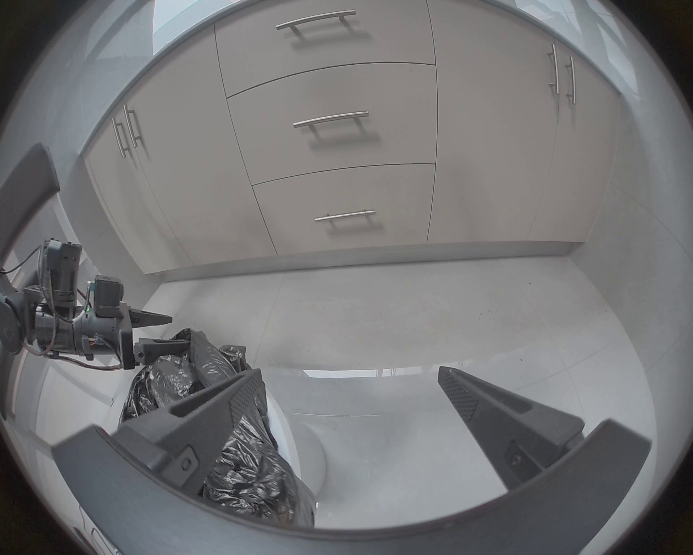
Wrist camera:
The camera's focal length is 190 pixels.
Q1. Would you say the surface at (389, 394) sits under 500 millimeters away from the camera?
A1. Yes.

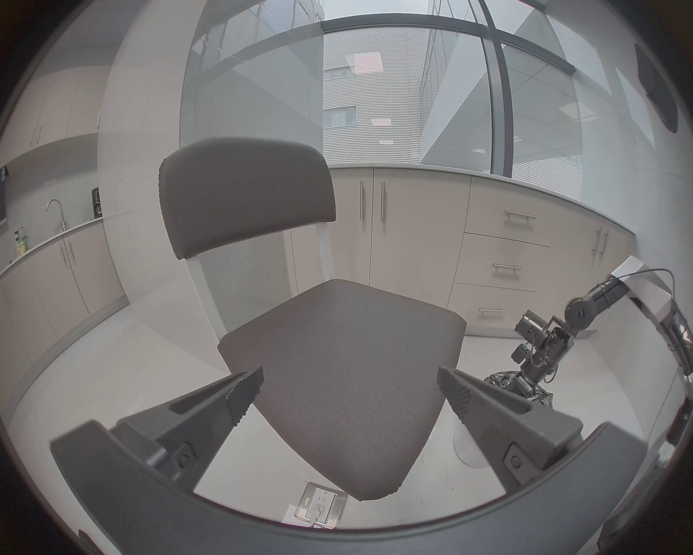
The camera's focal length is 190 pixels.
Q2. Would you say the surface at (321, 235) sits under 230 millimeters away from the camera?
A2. No.

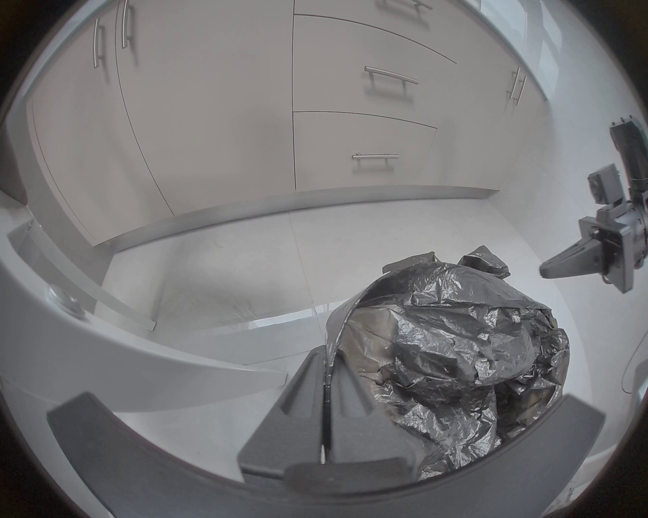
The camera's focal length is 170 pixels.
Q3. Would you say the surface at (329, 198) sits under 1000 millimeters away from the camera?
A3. Yes.

